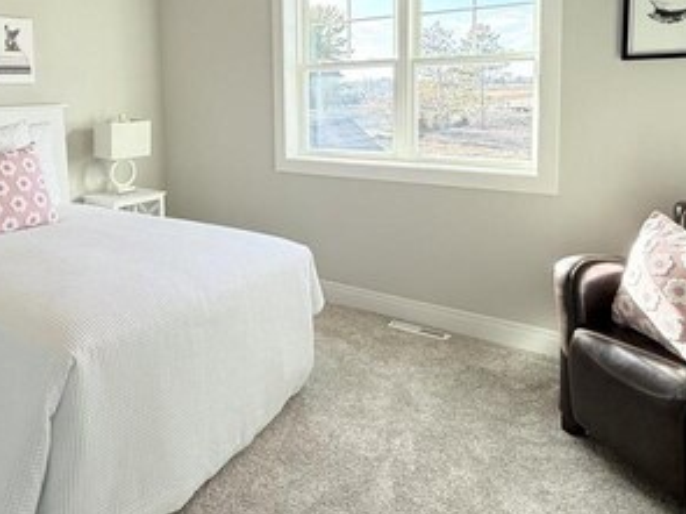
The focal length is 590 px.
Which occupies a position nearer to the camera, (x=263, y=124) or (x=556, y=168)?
(x=556, y=168)

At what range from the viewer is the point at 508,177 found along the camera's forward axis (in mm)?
3248

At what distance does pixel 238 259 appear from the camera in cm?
236

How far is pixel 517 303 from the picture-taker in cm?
341

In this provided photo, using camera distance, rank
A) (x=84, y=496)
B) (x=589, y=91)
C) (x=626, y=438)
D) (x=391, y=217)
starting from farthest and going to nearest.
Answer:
(x=391, y=217) → (x=589, y=91) → (x=626, y=438) → (x=84, y=496)

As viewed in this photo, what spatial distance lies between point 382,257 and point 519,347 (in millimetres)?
852

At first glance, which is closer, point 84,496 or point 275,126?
point 84,496

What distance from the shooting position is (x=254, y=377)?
2.33m

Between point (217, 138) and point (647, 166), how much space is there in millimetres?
2566

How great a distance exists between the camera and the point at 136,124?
3745 mm

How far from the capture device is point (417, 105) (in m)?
3.49

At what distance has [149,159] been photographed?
4309 mm

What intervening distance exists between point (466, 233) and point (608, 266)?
93cm

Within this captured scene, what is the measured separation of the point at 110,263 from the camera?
84.7 inches

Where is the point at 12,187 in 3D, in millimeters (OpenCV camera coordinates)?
(-1605, -330, 2618)

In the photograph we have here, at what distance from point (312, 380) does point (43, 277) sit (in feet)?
4.66

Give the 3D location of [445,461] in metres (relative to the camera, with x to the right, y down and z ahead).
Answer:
(0.33, 0.71, 2.48)

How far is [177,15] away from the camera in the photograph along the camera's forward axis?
400 centimetres

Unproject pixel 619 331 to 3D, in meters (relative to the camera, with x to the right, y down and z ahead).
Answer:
(0.98, 0.23, 2.54)

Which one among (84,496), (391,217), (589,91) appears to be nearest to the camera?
(84,496)

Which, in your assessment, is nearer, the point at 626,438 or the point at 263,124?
the point at 626,438

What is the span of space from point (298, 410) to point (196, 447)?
0.72m

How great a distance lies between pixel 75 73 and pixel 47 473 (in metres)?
2.87
